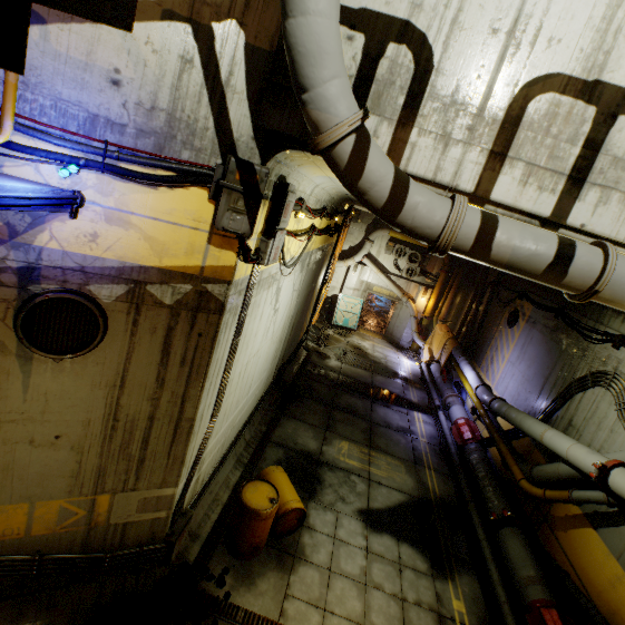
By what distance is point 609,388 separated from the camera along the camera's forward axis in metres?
8.36

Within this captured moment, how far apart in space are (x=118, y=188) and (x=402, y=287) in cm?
1944

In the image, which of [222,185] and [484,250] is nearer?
[484,250]

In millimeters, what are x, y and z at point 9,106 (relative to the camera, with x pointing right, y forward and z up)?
(-2419, 2884, 1657)

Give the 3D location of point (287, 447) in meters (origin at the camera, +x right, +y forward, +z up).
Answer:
(-0.67, 10.37, -3.81)

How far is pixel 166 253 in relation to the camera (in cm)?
419

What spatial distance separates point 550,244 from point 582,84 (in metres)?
1.70

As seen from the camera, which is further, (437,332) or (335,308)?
(335,308)

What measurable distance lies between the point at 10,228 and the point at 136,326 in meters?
1.53

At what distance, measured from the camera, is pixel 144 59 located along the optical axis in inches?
134

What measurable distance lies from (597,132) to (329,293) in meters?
19.5

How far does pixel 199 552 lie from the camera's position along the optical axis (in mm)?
6913

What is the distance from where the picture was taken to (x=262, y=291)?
6316 millimetres

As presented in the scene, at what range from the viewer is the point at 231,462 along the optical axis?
895 centimetres

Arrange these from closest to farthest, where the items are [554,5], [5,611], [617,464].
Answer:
[554,5]
[5,611]
[617,464]

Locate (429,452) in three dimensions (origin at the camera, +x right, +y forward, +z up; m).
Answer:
(4.02, 12.22, -4.76)

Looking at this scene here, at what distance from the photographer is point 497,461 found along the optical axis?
40.4ft

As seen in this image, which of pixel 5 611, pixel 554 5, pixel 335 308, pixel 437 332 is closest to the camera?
pixel 554 5

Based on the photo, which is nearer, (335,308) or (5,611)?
(5,611)

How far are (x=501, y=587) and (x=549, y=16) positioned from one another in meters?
9.95

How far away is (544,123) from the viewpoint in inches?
138

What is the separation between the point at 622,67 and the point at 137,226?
5.22 m

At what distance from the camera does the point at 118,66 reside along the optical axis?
336 centimetres
